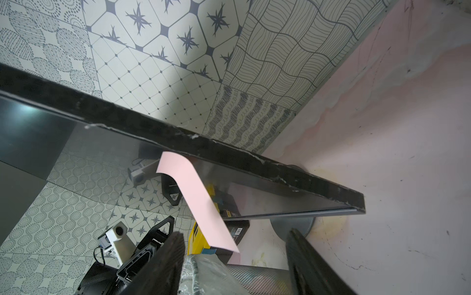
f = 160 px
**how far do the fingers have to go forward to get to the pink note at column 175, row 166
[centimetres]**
3.0

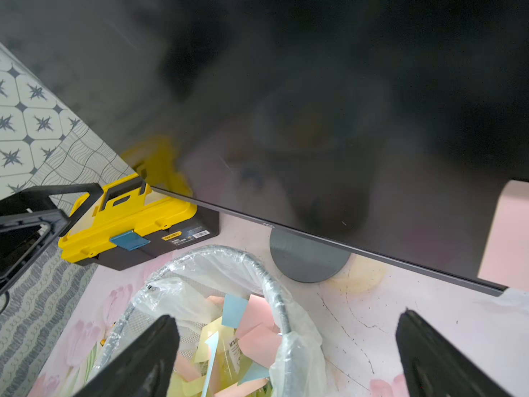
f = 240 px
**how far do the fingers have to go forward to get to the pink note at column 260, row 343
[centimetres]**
15.0

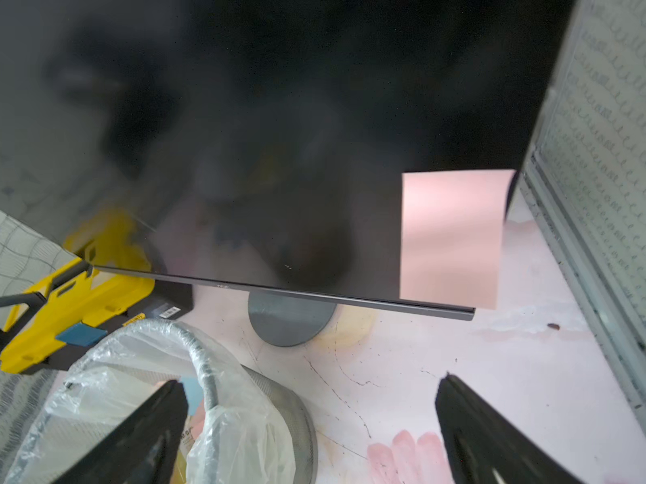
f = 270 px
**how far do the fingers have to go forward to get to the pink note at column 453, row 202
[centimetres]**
8.0

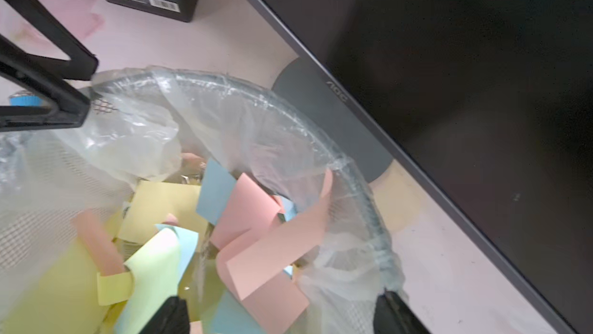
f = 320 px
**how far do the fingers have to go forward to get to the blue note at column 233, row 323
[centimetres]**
8.3

